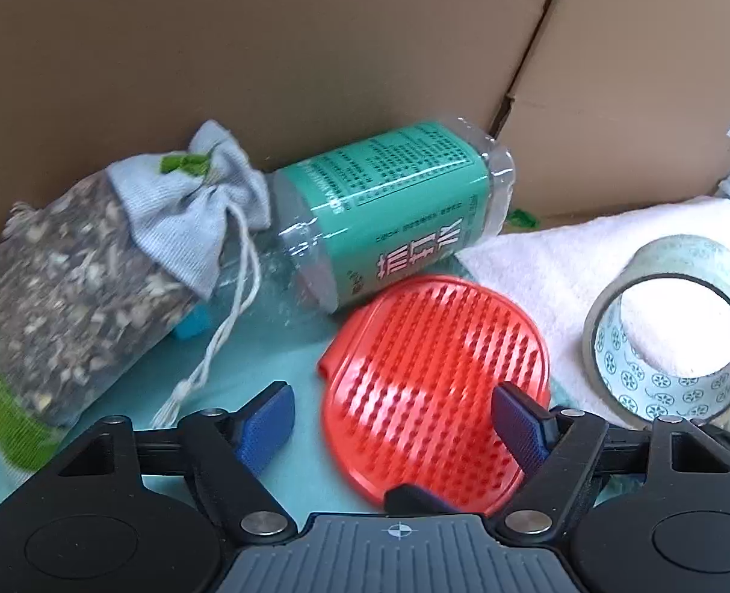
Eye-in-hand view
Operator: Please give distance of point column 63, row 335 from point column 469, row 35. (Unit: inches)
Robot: About 8.2 in
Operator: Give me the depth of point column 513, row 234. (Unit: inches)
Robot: About 10.9 in
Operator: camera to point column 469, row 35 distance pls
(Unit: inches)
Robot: About 7.3 in
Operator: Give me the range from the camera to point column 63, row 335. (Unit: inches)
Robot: About 4.3 in
